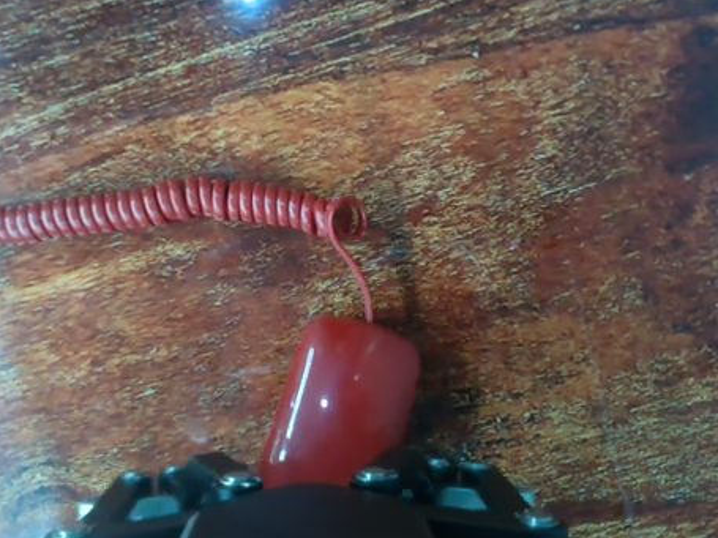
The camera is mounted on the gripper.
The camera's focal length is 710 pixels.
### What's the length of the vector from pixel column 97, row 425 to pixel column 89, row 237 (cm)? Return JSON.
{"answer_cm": 7.6}

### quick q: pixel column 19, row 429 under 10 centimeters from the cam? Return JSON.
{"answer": false}

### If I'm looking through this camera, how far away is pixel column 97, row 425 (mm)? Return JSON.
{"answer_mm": 286}

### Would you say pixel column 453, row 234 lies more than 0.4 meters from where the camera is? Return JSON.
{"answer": false}

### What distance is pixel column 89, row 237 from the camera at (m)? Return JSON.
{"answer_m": 0.281}

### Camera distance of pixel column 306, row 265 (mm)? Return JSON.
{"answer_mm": 276}

